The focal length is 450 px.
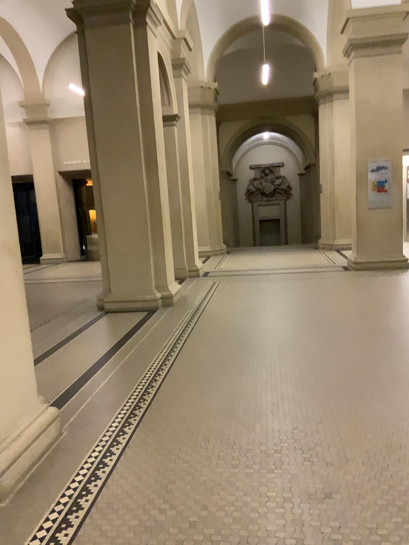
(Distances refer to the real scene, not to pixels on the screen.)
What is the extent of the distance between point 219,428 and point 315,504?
89 cm

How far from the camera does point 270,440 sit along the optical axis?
2729mm

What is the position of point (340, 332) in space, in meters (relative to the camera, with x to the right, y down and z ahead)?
(1.43, 0.68, 4.73)

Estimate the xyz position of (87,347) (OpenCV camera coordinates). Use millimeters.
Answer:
(-1218, 844, 4754)

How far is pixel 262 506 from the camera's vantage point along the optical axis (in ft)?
7.08

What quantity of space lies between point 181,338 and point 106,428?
1.90m

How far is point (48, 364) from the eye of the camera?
4.31 meters

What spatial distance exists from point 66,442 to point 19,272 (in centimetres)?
111

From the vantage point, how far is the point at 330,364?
153 inches

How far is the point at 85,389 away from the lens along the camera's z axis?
3.65 meters

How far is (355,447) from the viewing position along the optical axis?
8.54 feet

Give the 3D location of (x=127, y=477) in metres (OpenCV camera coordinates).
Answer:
(-0.41, 1.14, 2.46)

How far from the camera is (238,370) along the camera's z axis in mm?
3902

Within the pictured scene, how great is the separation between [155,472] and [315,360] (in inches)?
79.1

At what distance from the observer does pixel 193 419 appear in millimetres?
3062

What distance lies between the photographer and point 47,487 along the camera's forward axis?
2406mm

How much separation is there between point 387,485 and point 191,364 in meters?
2.14
